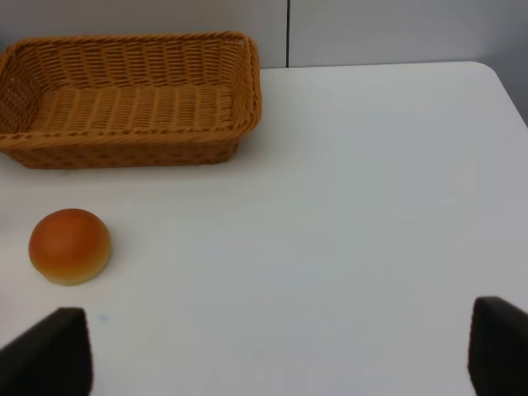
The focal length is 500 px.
how far is the hand from the peach-like fruit @ (70, 246) at the finger tips
Answer in centimetres. Roughly is fine.
Answer:
35
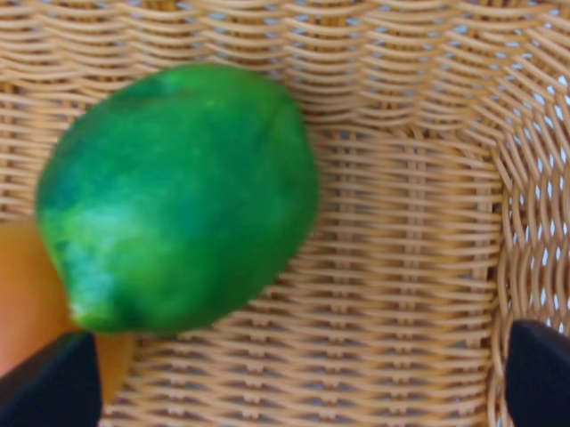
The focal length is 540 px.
how far is the hand from the green lime @ (178, 195) at the finger tips
Answer in centimetres. Roughly is fine.
Answer:
5
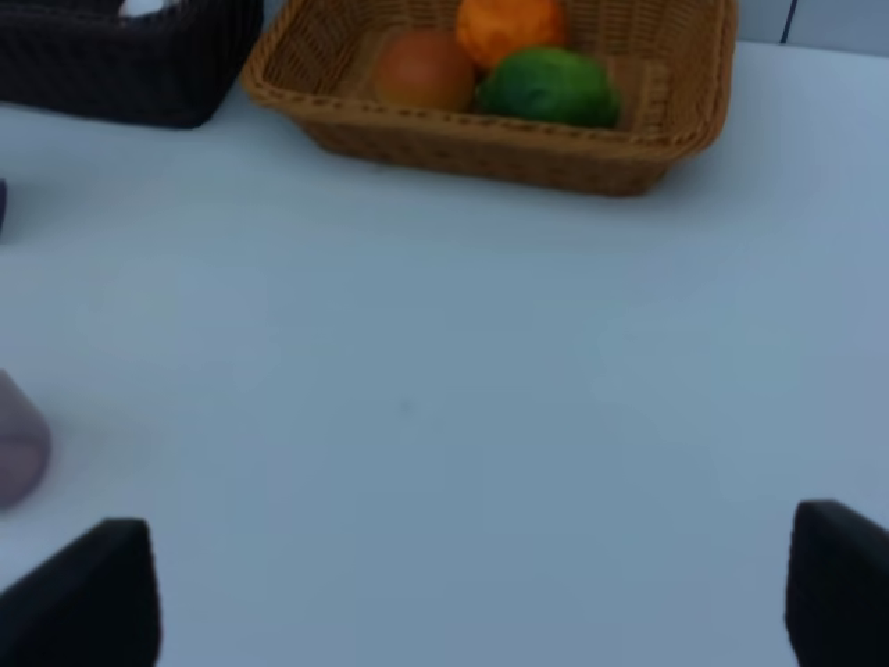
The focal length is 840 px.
how far is the hand from the tan basket @ (486, 146) at the finger tips
Answer in centimetres. Roughly is fine.
Answer:
42
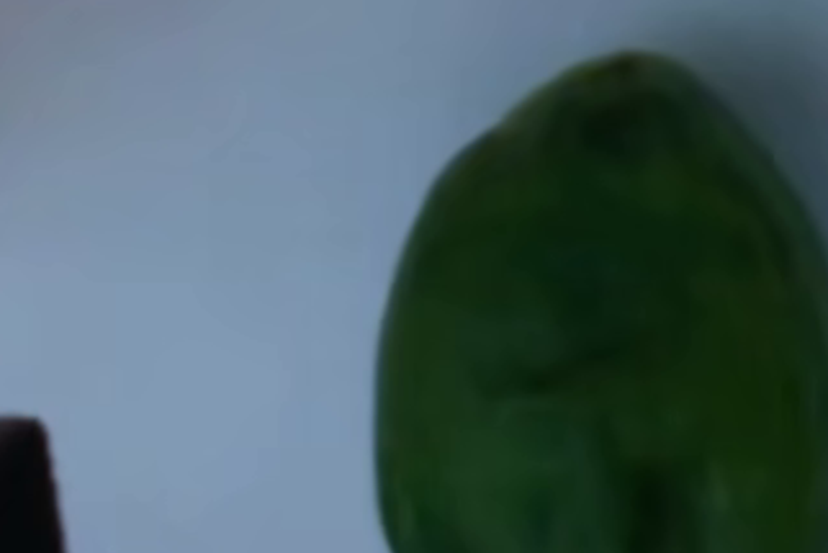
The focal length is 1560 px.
how far is the hand from the lime @ (615, 376) at the finger tips
Answer in centimetres. Roughly is fine.
Answer:
6
